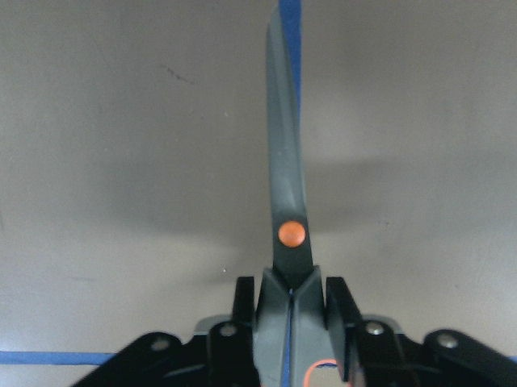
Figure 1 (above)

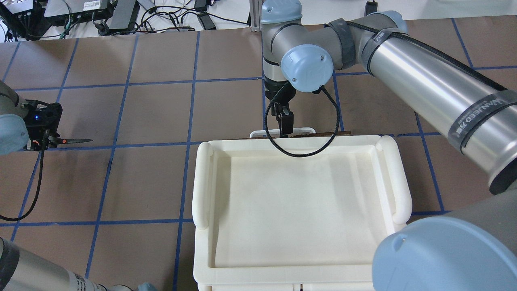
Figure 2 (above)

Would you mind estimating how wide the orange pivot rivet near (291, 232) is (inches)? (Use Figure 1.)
0.4 inches
